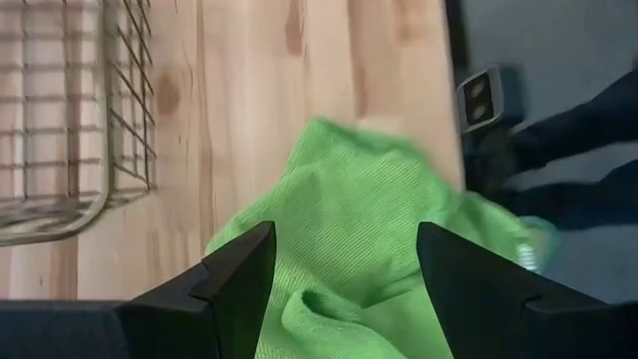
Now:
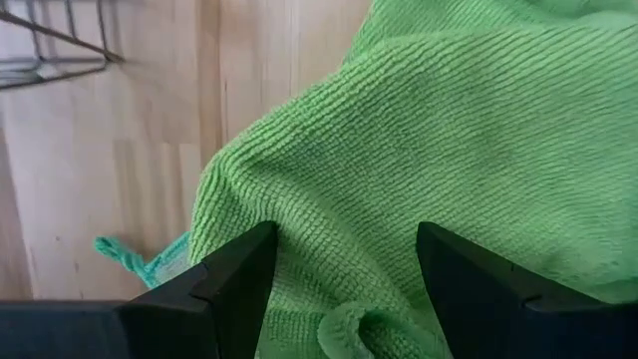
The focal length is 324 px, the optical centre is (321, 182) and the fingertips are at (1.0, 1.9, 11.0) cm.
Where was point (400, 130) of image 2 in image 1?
[309, 206]
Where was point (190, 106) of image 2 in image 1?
[195, 210]
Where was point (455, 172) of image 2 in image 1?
[337, 225]
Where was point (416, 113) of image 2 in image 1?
[315, 197]
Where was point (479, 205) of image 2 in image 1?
[351, 240]
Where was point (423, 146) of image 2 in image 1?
[320, 213]
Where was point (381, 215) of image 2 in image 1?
[306, 249]
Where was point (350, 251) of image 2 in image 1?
[293, 265]
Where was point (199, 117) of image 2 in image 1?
[200, 216]
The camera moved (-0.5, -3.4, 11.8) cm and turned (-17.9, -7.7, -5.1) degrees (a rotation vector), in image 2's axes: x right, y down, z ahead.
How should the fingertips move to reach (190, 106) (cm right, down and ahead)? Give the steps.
Match in image 1: (195, 210)
Lens distortion: small
Corrected for the turn = (195, 210) rotated by (17.9, 7.7, 5.1) degrees = (243, 99)
Shift in x = 243 − 190 = 53 px
Pixels from centre = 243 − 321 = -78 px
Depth = (focal length × move right − pixels from centre × move ahead) / shift = (324 × (-0.5) − (-78) × 11.8) / 53 = (-162 − (-920.4)) / 53 = 758.4 / 53 = 14.3 cm
Right of the camera = (x − centre x) × depth / focal length = (190 − 321) × 14.3 / 324 = -5.8 cm
Down from the camera = (y − centre y) × depth / focal length = (106 − 182) × 14.3 / 324 = -3.4 cm
Offset = (right, down, depth) − fingertips = (-5.8, -3.4, 14.3) − (1.0, 1.9, 11.0) = (-6.8, -5.3, 3.3) cm
Between the fingers? no
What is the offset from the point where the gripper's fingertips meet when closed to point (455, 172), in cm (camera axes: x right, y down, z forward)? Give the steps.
Match in image 1: (337, 225)
Lens distortion: small
Corrected for the turn = (337, 225) rotated by (17.9, 7.7, 5.1) degrees = (382, 126)
Shift in x = 382 − 455 = -73 px
Pixels from centre = 382 − 321 = 61 px
Depth = (focal length × move right − pixels from centre × move ahead) / shift = (324 × (-0.5) − 61 × 11.8) / (-73) = (-162 − 719.8) / (-73) = -881.8 / (-73) = 12.1 cm
Right of the camera = (x − centre x) × depth / focal length = (455 − 321) × 12.1 / 324 = 5.0 cm
Down from the camera = (y − centre y) × depth / focal length = (172 − 182) × 12.1 / 324 = -0.4 cm
Offset = (right, down, depth) − fingertips = (5.0, -0.4, 12.1) − (1.0, 1.9, 11.0) = (4.0, -2.3, 1.1) cm
Between the fingers? no
